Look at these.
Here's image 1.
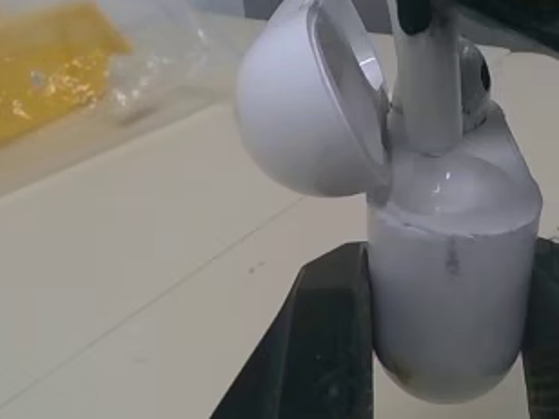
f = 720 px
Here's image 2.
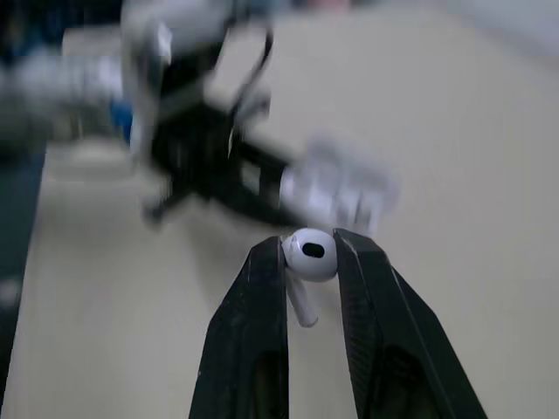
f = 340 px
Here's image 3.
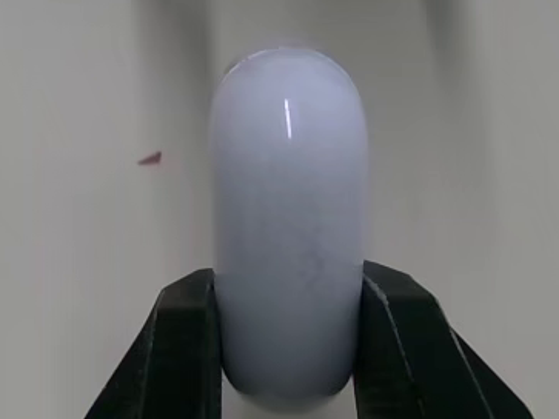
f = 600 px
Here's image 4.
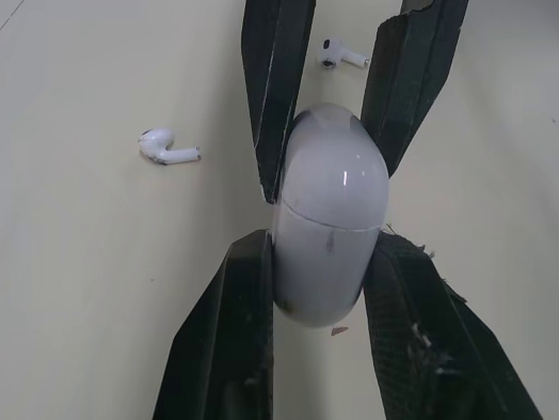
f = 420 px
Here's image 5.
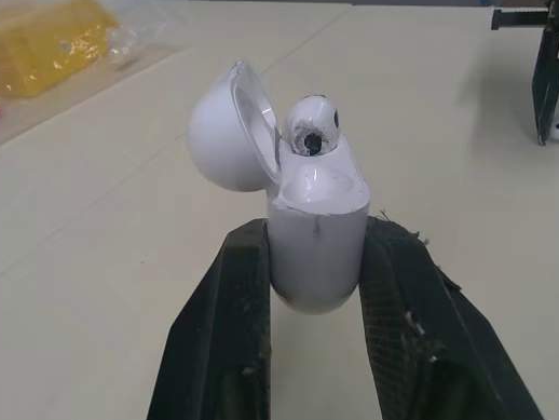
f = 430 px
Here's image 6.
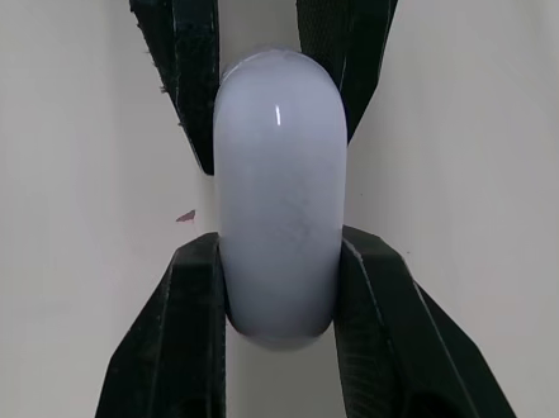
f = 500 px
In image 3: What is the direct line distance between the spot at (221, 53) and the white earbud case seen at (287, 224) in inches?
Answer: 4.5 inches
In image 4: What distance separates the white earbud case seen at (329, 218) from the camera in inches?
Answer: 2.9 inches
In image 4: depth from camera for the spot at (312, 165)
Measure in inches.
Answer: 3.0 inches
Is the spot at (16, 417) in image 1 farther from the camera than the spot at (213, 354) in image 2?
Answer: yes
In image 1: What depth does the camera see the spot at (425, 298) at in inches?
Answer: 3.1 inches
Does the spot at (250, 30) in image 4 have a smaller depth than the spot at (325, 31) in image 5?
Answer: yes
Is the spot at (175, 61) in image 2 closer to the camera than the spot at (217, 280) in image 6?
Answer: no
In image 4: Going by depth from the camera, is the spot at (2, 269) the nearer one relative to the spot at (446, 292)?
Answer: no
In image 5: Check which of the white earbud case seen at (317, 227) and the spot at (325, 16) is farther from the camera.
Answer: the spot at (325, 16)
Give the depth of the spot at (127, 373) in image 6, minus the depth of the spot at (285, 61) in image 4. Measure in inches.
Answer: -1.1 inches
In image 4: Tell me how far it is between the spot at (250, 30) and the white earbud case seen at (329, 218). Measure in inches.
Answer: 1.9 inches
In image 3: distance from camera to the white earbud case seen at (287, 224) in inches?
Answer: 3.0 inches
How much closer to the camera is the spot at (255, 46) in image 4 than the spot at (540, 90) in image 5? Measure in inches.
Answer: 6.9 inches
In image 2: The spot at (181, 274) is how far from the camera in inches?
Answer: 11.2 inches
